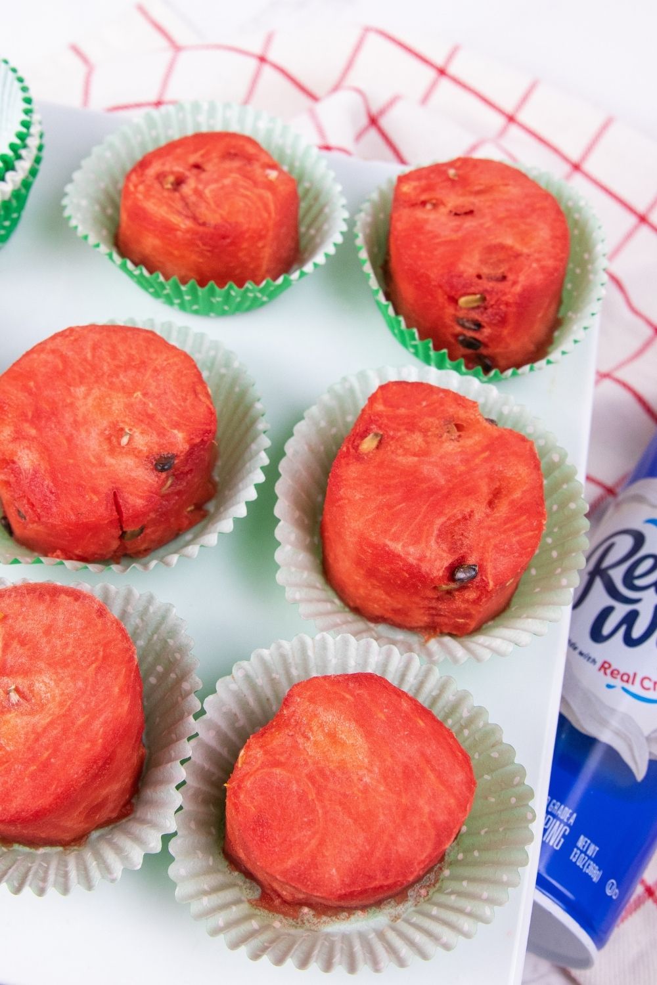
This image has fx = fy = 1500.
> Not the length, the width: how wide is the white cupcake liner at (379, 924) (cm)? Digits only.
6.8
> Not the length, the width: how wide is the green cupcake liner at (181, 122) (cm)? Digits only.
7.0
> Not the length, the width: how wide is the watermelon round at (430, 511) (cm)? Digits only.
4.5
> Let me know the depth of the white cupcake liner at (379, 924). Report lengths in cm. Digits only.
28.7
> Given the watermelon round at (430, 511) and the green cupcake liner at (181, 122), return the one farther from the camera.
green cupcake liner
